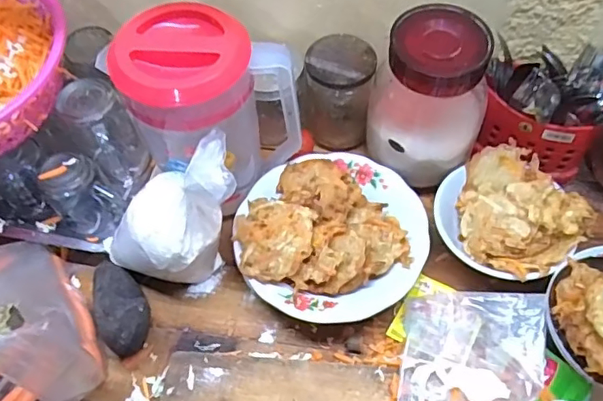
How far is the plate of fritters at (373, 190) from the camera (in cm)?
60.8
